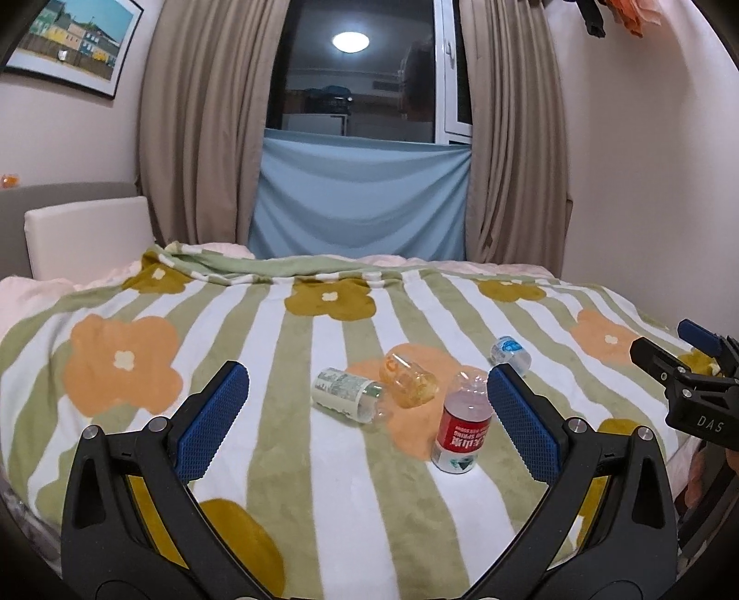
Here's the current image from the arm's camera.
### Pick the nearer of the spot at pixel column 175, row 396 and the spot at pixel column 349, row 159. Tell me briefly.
Going with the spot at pixel column 175, row 396.

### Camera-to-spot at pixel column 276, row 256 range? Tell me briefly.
Maybe 123.5 cm.

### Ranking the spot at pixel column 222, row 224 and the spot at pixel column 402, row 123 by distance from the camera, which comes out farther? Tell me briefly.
Probably the spot at pixel column 402, row 123.

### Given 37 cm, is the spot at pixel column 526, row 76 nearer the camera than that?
No.

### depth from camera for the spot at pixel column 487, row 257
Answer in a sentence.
The spot at pixel column 487, row 257 sits about 118.2 cm away.

